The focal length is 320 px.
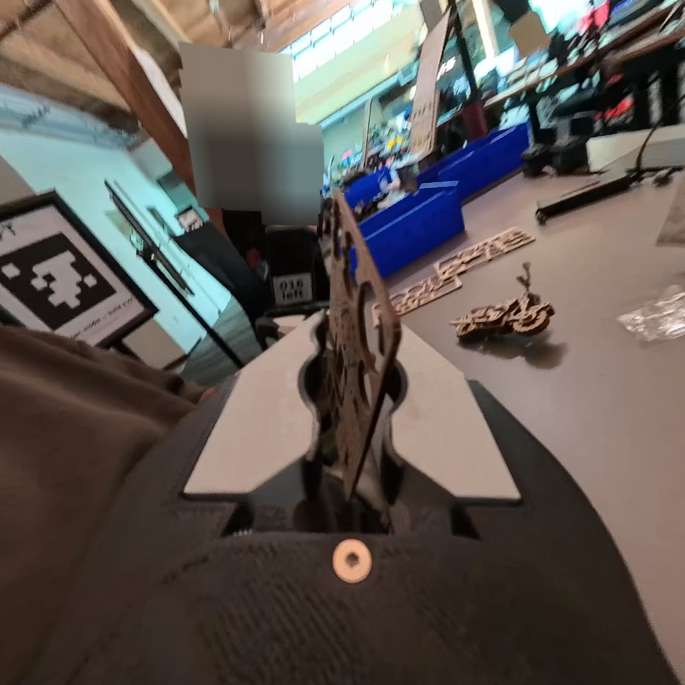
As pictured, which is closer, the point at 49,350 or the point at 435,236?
the point at 49,350

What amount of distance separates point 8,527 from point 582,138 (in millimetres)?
997

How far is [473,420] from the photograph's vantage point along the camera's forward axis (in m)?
0.079

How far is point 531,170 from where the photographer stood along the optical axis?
2.492 ft

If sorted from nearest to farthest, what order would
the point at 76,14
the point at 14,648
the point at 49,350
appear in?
1. the point at 14,648
2. the point at 49,350
3. the point at 76,14

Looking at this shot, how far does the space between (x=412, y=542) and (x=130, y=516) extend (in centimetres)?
5.2

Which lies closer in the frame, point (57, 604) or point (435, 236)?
point (57, 604)

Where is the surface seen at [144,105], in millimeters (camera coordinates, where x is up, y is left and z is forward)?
(1202, 1000, 1641)

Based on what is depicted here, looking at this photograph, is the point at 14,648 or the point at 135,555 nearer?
the point at 135,555

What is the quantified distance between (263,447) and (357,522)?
10.61 inches

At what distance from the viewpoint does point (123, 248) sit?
13.497 ft

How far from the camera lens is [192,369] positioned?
3709 millimetres

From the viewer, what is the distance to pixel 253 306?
56.40 inches

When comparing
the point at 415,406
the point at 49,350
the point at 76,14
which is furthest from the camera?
the point at 76,14

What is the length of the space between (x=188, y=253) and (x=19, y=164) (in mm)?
3626

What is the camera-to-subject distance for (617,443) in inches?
8.92

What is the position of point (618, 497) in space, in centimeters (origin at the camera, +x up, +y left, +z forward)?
(-10.2, -18.2, 20.2)

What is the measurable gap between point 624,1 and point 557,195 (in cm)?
308.8

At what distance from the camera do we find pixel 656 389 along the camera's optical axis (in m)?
0.241

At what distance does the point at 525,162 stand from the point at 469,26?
6245 mm

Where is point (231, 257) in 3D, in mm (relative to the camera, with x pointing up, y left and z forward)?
(385, 501, 1461)

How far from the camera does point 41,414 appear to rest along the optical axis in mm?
272

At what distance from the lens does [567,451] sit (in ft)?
0.792
